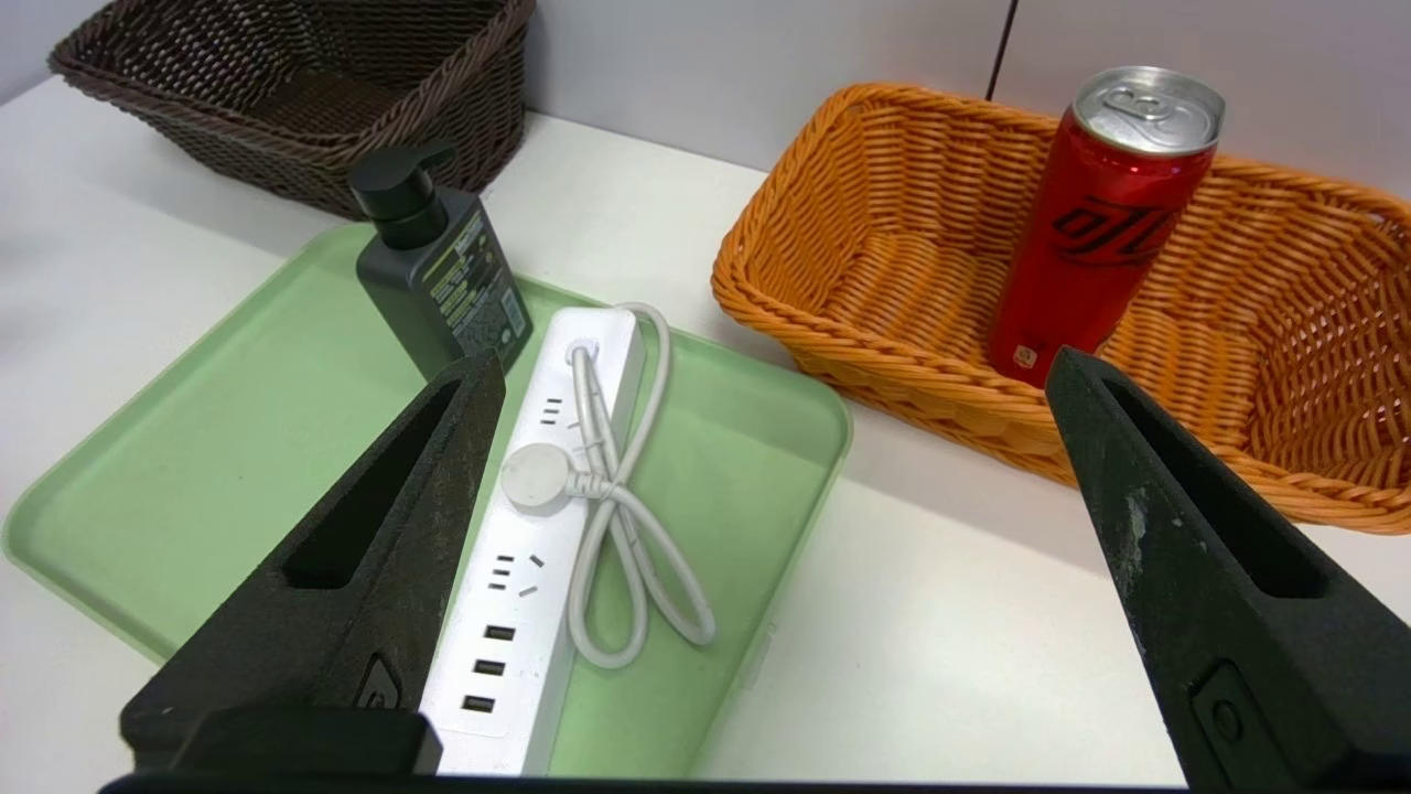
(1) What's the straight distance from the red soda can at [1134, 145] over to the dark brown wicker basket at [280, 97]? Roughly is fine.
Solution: 63 cm
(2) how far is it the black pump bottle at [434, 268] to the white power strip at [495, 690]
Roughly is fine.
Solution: 19 cm
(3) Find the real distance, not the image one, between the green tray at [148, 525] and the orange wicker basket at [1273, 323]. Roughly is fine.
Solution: 60 cm
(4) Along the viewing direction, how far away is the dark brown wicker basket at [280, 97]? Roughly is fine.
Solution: 59 cm
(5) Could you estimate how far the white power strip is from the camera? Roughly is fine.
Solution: 28 cm
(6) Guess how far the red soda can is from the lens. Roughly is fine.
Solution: 26 cm
